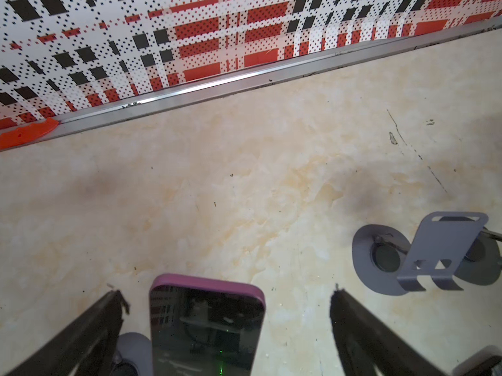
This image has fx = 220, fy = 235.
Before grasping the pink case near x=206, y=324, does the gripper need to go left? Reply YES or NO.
YES
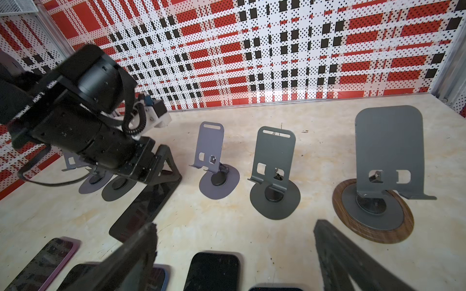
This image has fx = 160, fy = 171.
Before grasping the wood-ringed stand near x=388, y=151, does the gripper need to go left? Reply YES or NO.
NO
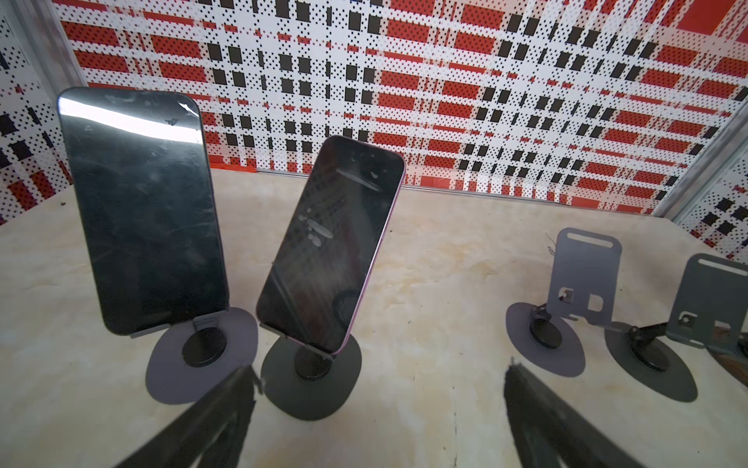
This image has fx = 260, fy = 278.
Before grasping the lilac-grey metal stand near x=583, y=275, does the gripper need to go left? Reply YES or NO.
NO
